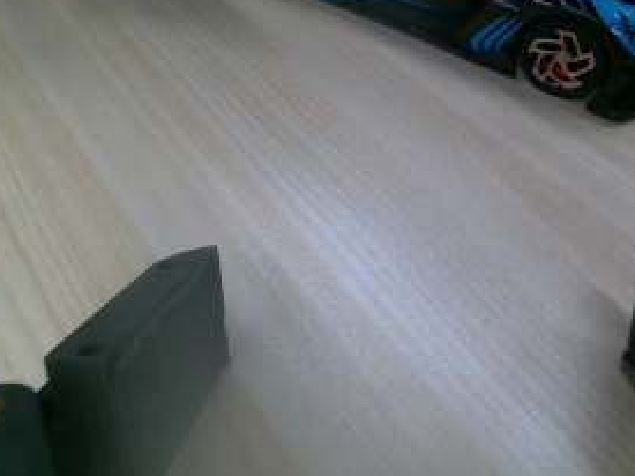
Looking through the camera, point (58, 246) is about 124 millimeters away.
The distance from the camera to point (292, 463) is 94 millimeters.
The distance between the lens and point (532, 65) is 127 millimeters.
Comparing point (430, 195) with point (407, 467), the object at greater depth is point (430, 195).
The vector from point (250, 405) to point (430, 195) has a length of 61 millimeters.
The Euclidean distance from point (292, 463) to point (58, 246) measures 74 millimeters.
In camera coordinates, point (532, 241) has a depth of 109 millimeters.
The estimated depth of point (250, 405) from the camera is 100 millimeters.
